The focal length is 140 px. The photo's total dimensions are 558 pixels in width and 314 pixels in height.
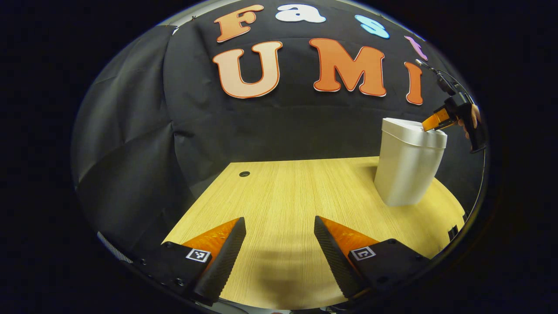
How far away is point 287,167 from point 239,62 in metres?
0.62

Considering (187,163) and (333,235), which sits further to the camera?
(187,163)

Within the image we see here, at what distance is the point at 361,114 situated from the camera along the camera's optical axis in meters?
0.52

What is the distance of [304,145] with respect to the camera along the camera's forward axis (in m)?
0.66

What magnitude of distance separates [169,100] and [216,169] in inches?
20.48

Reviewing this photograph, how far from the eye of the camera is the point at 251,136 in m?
0.67

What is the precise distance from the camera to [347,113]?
54.4 centimetres

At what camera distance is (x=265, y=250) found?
0.26m

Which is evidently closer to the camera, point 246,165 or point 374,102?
point 374,102

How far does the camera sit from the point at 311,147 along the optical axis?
0.66 metres

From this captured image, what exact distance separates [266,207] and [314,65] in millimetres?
653

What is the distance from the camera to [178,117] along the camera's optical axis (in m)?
0.54

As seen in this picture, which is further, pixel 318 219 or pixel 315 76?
pixel 315 76

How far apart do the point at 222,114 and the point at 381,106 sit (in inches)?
29.92

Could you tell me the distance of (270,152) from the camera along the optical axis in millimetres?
701

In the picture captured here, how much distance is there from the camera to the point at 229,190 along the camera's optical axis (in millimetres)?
514

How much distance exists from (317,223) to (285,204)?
0.984ft

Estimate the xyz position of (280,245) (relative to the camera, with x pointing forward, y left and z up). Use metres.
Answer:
(0.273, -0.003, -0.236)

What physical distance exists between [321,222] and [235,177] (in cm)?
52.9

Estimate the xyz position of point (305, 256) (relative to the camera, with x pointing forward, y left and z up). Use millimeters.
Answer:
(233, -59, -248)

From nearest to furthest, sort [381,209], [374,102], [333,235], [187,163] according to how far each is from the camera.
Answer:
[333,235] < [381,209] < [374,102] < [187,163]

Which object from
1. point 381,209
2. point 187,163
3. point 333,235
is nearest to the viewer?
point 333,235

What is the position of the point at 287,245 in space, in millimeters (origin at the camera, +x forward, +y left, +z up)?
(272, -19, -235)
